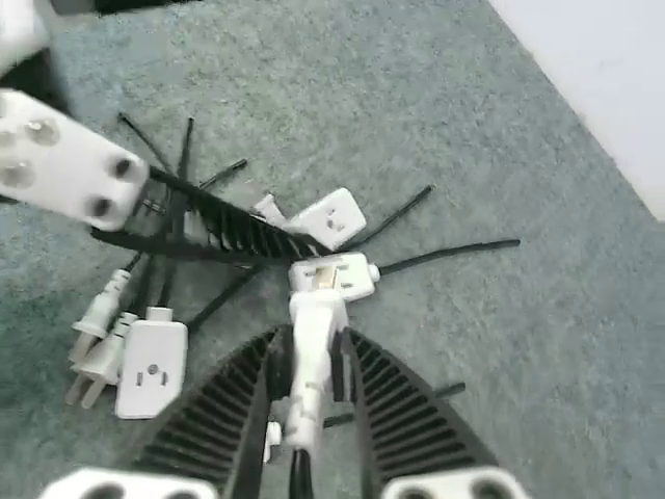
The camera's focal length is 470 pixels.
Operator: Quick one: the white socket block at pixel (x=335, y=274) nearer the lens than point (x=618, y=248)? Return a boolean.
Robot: true
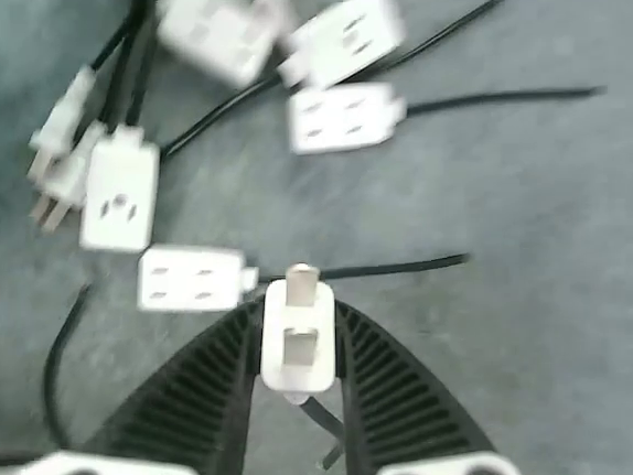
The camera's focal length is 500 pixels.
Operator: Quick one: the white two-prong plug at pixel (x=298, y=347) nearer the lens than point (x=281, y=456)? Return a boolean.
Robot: true
